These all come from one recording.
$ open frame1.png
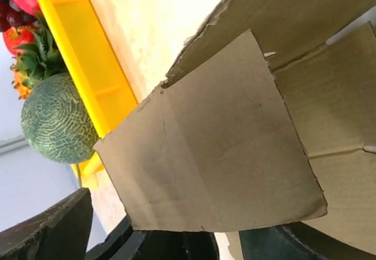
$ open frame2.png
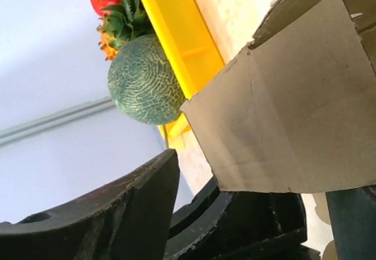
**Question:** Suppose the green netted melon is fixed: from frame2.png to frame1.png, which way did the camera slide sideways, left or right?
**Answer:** Right.

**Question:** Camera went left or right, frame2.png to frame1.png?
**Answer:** Right.

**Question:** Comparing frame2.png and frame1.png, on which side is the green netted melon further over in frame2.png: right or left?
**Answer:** Right.

